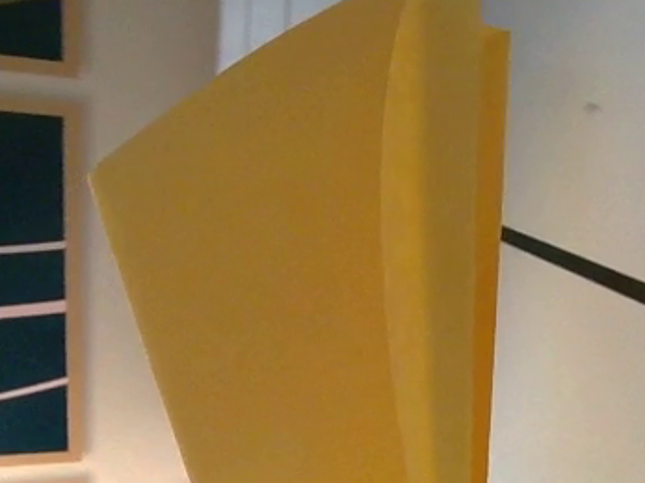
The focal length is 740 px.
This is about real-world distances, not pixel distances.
**Question:** need distance the spot at pixel (346, 314) to the spot at pixel (302, 182)
**Answer:** 0.02 meters.

**Question:** Camera-to-close folded paper near (316, 316) range?
**Answer:** 0.11 meters.

**Question:** Which of the spot at pixel (623, 339) and the spot at pixel (365, 456) is at the greater distance from the camera?
**Answer:** The spot at pixel (623, 339).

**Question:** Tell me the distance from the camera to the spot at pixel (302, 182).
**Answer:** 0.11 meters.

**Question:** Is the spot at pixel (346, 314) less than 0.2 meters out from the lens? Reply YES or NO.
**Answer:** YES.

**Question:** Can you tell how far the spot at pixel (445, 39) is from the camera?
**Answer:** 0.09 meters.

